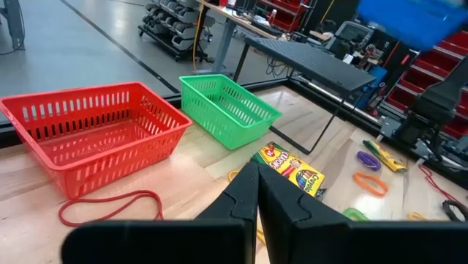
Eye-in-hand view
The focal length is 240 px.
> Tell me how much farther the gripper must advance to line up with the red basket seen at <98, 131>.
18.8 centimeters
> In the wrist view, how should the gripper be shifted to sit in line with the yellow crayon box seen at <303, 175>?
8.4 centimeters to the right; 11.4 centimeters down
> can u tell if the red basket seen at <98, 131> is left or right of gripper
Left
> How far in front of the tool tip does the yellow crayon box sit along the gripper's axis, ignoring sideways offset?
20.0 centimeters
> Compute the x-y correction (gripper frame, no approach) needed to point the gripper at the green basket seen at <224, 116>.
2.7 centimeters to the left; 3.7 centimeters down
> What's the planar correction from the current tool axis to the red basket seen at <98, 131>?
18.7 centimeters to the left; 4.5 centimeters down
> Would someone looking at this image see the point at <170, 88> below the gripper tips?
No
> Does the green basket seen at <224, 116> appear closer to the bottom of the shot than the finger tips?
No
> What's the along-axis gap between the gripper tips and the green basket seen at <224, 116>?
23.3 centimeters
